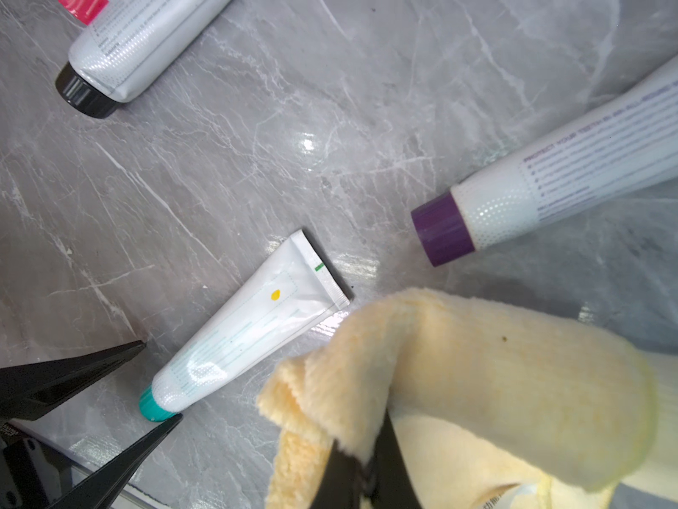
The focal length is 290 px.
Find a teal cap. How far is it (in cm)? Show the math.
Location: (152, 412)
Opposite edges: (142, 394), (163, 420)
Span in the image = sqrt((163 - 142)^2 + (420 - 394)^2) = 33 px
Actual span: about 2.3 cm
Depth = focal length * actual span / span in the image = 290 * 2.3 / 33 = 20.2 cm
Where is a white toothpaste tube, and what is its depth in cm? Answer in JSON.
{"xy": [291, 294], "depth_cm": 17.3}
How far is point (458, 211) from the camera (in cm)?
11.4
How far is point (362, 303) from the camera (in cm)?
16.4
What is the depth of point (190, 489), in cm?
23.7
